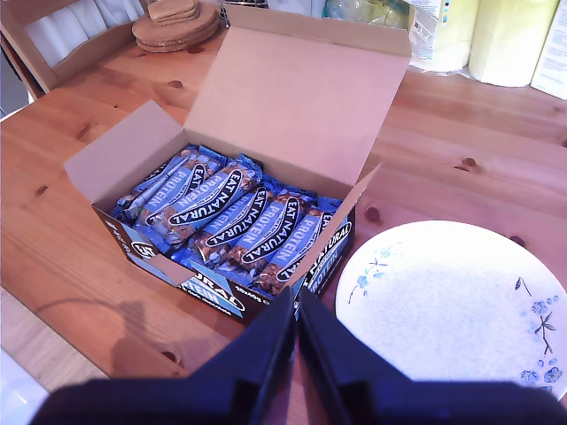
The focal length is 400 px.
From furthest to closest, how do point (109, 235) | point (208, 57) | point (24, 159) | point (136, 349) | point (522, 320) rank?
point (208, 57) → point (24, 159) → point (109, 235) → point (136, 349) → point (522, 320)

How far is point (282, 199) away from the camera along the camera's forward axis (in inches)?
16.98

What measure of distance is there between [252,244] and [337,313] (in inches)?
4.08

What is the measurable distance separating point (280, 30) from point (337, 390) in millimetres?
453

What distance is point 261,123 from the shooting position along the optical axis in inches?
17.42

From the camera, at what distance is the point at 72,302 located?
1.461ft

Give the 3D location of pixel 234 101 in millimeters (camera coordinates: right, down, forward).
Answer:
(-64, -131, 464)

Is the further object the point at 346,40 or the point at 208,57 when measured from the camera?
the point at 208,57

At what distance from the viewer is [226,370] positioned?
0.081m

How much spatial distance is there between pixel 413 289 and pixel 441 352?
0.211 ft

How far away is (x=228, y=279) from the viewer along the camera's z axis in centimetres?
33.2

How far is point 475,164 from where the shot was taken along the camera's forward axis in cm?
50.8

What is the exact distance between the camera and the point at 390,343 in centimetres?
35.9

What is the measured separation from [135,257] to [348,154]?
0.256 metres

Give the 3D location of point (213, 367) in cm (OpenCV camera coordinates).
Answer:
(-1.6, 3.1, 8.2)

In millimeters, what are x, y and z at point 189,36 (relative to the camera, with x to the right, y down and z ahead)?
(-207, -368, 832)

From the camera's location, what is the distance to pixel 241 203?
43.1cm

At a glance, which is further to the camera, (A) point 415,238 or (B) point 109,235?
(B) point 109,235

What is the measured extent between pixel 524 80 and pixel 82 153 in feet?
1.999

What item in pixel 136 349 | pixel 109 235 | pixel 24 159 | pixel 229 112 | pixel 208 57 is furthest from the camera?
pixel 208 57

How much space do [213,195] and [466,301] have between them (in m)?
0.268

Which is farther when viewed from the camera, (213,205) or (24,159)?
(24,159)

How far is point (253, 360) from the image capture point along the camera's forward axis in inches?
3.32
